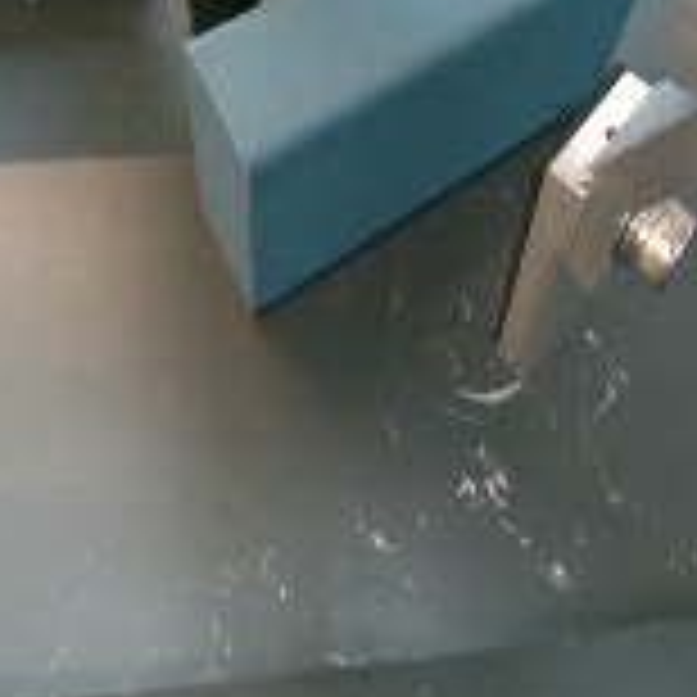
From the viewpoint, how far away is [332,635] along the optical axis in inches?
5.16

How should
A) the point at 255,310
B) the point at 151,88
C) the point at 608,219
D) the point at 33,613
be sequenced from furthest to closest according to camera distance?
1. the point at 151,88
2. the point at 255,310
3. the point at 33,613
4. the point at 608,219

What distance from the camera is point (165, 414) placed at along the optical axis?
143mm

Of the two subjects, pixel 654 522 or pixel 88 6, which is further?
pixel 88 6

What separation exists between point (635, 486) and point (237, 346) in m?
0.084

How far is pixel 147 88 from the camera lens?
0.171m

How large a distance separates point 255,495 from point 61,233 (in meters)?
0.064

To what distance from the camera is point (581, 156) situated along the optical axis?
108 millimetres

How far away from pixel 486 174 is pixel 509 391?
1.69 inches

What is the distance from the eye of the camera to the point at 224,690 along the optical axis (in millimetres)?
116

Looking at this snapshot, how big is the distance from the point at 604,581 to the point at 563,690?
2.7 cm

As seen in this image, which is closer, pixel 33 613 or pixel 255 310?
pixel 33 613

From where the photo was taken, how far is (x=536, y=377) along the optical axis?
0.152 m

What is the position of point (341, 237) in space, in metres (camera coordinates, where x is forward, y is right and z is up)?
(0.150, -0.001, 0.018)

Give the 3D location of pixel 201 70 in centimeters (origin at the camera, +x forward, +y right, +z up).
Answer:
(12.2, -2.6, 3.7)

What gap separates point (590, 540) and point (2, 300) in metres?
0.127

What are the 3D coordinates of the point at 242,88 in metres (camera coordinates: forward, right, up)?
(0.122, -0.019, 0.034)

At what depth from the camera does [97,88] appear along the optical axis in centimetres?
17.0

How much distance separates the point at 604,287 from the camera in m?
0.161

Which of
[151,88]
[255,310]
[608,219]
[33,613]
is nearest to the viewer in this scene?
[608,219]

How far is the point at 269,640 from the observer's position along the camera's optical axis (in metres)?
0.130

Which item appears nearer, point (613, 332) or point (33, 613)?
point (33, 613)

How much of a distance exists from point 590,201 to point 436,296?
2.16 inches
